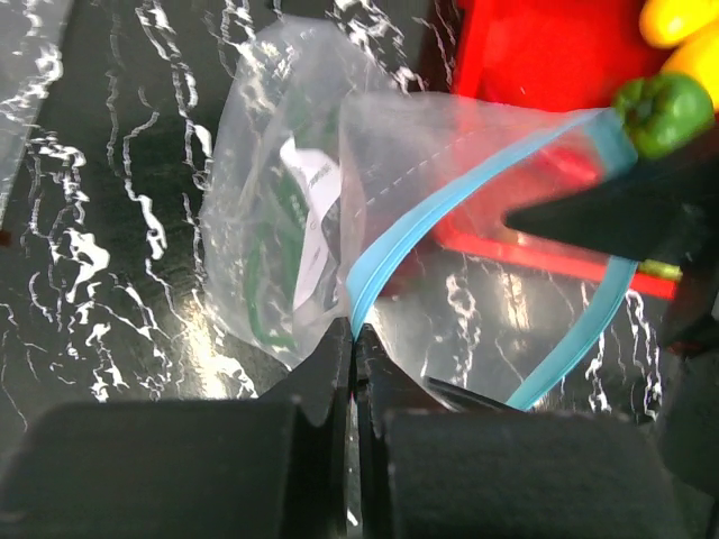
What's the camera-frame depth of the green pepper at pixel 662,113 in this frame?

about 36.0 cm

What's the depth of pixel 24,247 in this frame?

about 33.8 cm

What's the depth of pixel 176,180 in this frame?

about 35.6 cm

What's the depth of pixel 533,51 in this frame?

about 40.2 cm

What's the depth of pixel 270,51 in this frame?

about 36.2 cm

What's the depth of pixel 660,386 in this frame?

about 45.1 cm

